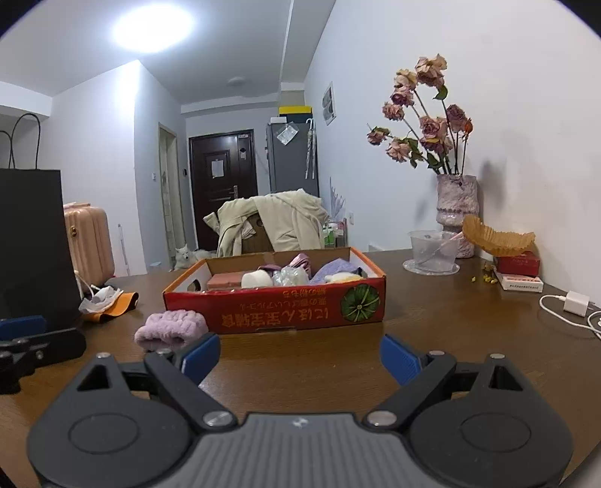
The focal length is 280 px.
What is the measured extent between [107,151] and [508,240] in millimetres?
3318

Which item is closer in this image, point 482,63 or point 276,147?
point 482,63

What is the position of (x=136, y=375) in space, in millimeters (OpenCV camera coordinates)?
(-57, 36, 79)

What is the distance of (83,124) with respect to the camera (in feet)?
6.84

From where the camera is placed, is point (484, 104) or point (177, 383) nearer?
point (177, 383)

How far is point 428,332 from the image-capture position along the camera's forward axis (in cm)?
36.0

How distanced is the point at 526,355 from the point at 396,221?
3.674 ft

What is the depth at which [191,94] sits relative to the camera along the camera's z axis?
3462mm

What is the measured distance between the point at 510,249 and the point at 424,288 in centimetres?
20.4

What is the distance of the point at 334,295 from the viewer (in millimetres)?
384

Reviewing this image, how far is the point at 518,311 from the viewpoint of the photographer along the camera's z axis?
0.37 meters

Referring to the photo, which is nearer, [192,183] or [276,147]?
[276,147]

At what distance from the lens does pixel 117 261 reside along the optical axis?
258.6 centimetres

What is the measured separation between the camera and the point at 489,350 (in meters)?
0.29

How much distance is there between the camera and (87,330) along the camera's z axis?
0.40 metres

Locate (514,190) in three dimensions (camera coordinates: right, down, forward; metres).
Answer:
(0.544, -0.206, 0.543)

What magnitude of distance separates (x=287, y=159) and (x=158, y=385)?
10.590 ft

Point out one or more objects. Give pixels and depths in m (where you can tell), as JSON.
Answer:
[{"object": "plastic bowl", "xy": [432, 252], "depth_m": 0.598}, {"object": "lilac fluffy roll", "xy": [171, 329], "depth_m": 0.331}, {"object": "red cardboard box", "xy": [301, 308], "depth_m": 0.388}, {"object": "white charger", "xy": [577, 302]}]
